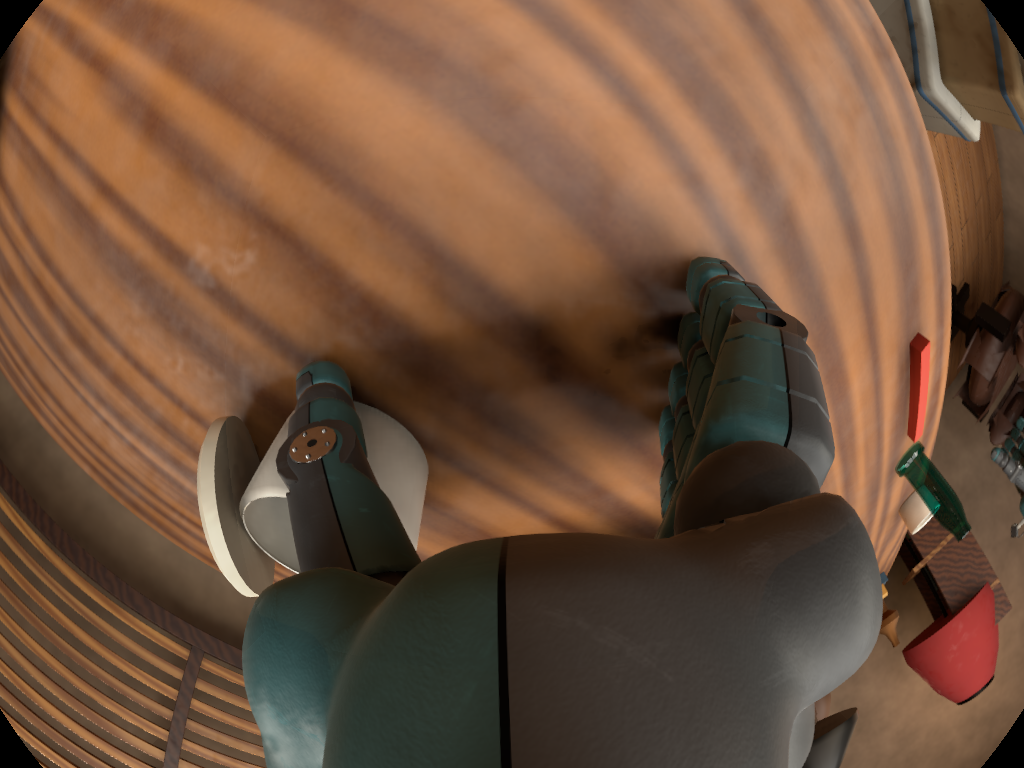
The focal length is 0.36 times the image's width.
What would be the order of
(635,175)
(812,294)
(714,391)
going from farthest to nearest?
(812,294) > (635,175) > (714,391)

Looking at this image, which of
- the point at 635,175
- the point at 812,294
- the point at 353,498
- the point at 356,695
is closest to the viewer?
the point at 356,695

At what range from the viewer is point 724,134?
117mm

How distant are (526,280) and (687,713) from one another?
0.156m

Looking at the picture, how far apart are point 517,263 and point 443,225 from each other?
3.6cm

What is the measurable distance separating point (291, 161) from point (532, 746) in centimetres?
18.5

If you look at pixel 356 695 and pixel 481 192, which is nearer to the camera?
pixel 356 695

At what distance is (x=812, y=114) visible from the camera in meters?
0.103

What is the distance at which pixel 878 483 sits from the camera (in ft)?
0.991

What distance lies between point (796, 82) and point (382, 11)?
0.627 feet

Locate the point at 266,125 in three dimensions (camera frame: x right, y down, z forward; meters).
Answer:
(-0.107, -0.113, 0.106)

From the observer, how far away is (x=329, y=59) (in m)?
0.094

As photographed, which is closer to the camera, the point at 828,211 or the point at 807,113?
the point at 807,113

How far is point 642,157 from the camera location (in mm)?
126

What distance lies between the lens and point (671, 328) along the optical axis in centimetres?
17.2

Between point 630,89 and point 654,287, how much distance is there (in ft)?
0.301

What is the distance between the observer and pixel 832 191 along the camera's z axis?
0.125 metres

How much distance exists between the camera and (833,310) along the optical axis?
0.544 ft

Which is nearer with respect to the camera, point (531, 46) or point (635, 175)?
point (531, 46)

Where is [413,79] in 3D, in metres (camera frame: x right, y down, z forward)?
(-0.039, -0.119, 0.105)

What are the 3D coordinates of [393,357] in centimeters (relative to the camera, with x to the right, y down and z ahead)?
(-5.9, -1.3, 17.5)

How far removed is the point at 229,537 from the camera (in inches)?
5.00

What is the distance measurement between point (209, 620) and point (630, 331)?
154.3 centimetres
